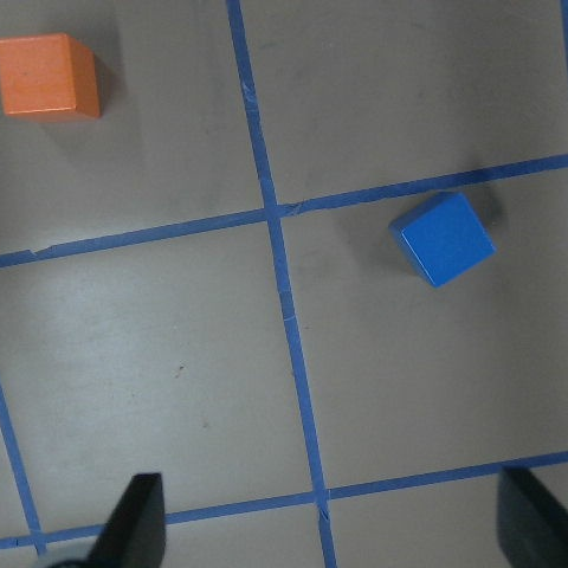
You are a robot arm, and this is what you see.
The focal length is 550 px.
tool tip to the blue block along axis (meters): 0.224
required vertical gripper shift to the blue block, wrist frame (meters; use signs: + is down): -0.066
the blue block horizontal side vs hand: right
